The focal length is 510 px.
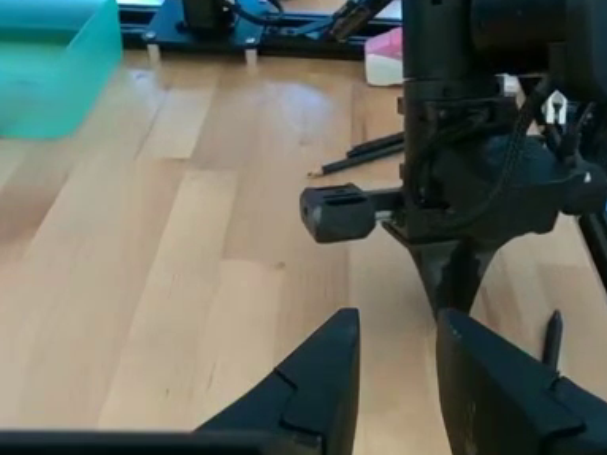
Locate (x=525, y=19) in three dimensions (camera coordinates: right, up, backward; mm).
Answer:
(95, 89, -214)

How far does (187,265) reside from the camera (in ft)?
1.243

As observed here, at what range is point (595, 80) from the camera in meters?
0.202

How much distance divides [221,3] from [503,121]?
0.412 m

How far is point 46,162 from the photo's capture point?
1.525ft

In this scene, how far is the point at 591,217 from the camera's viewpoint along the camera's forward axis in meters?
0.404

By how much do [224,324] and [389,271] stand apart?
0.399ft

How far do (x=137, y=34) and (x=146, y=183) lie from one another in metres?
0.240

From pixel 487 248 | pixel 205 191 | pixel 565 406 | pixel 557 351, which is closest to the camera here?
pixel 565 406

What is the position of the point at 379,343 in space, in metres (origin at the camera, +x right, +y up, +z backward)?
(0.050, -0.075, -0.328)

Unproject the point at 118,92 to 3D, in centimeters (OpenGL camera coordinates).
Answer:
(-18.6, 13.6, -54.5)

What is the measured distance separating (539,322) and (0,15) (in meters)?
0.626

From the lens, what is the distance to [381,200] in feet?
0.973

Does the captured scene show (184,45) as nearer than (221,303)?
No

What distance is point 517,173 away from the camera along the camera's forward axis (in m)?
0.243

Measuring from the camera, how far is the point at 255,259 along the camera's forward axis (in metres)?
0.382

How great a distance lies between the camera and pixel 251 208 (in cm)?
42.1

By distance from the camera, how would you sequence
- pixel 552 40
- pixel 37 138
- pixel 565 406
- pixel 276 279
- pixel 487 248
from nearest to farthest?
pixel 565 406, pixel 552 40, pixel 487 248, pixel 276 279, pixel 37 138

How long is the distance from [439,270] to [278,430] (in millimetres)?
261

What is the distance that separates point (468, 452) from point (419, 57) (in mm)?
228

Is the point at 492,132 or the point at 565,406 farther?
the point at 492,132

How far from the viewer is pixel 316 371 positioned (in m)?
0.075

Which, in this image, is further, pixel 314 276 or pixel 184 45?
pixel 184 45
